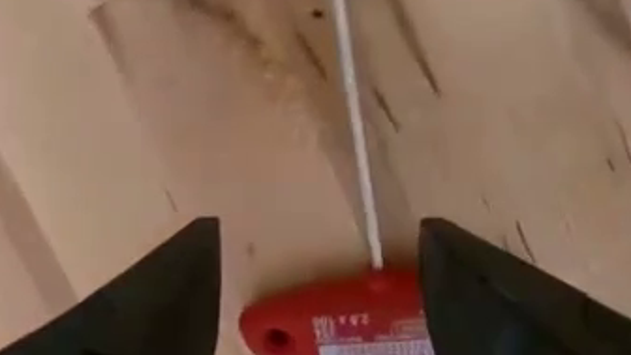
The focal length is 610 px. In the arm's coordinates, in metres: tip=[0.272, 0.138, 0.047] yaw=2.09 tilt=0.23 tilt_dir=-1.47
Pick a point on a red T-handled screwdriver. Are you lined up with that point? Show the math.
Red T-handled screwdriver: at (340, 327)
Spot straight below the gripper: (345, 154)
Gap right in the image ~ 0.001 m
Gap up in the image ~ -0.042 m
Image right, in the arm's axes = (cos(yaw), sin(yaw)) = (cos(2.09), sin(2.09)) = (-0.496, 0.868)
Image up, in the arm's axes = (-sin(yaw), cos(yaw)) = (-0.868, -0.496)
Move = gap right * image right + gap up * image up = 0.001 * (-0.496, 0.868) + (-0.042) * (-0.868, -0.496) = (0.036, 0.022) m
Target = tip + move = (0.272, 0.138) + (0.036, 0.022) = (0.308, 0.160) m
Distance to move = sqrt(0.036**2 + 0.022**2) = 0.042 m
Lined up (within 0.02 m)? 0.042 >= 0.02, so no
